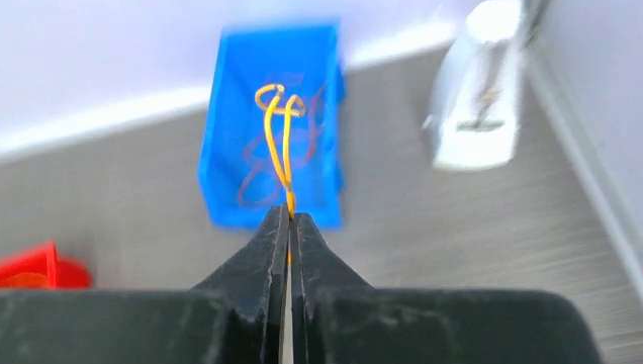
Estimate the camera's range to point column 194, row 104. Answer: ~657 millimeters
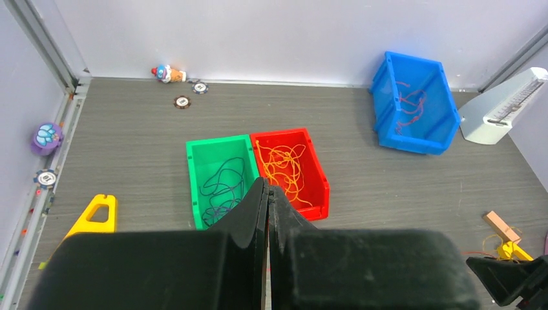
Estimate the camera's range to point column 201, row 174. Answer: ~568 millimeters
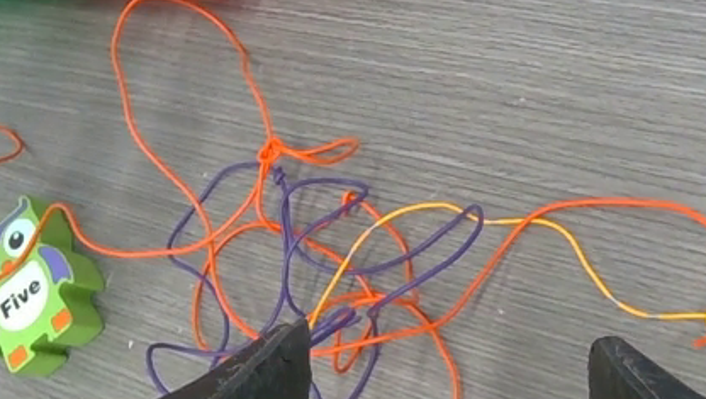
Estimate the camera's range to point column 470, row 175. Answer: ~280 millimeters
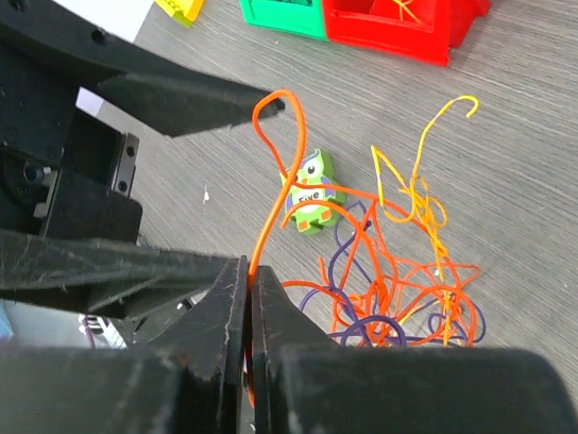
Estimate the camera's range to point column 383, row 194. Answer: ~396 millimeters
